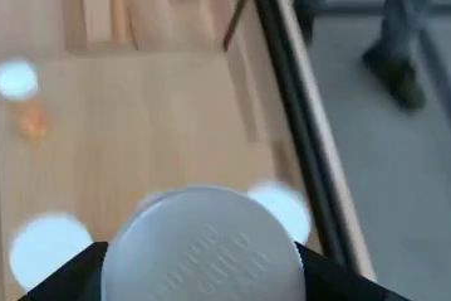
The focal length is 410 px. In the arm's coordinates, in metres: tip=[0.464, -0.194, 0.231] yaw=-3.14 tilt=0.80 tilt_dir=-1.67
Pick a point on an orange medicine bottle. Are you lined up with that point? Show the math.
Orange medicine bottle: at (14, 76)
Where the gripper would land if it went straight down: (206, 264)
Error right in the picture ~ -0.101 m
Error up in the picture ~ 0.153 m
Picture right, in the arm's axes = (cos(yaw), sin(yaw)) = (cos(-3.14), sin(-3.14)) = (-1.000, -0.002)
Picture up, in the arm's axes = (-sin(yaw), cos(yaw)) = (0.002, -1.000)
Move = error right * picture right + error up * picture up = -0.101 * (-1.000, -0.002) + 0.153 * (0.002, -1.000) = (0.101, -0.153) m
New position = tip + move = (0.464, -0.194) + (0.101, -0.153) = (0.565, -0.347) m
Distance to move = sqrt(0.101**2 + (-0.153)**2) = 0.183 m
Lined up (within 0.02 m)? 0.183 >= 0.02, so no
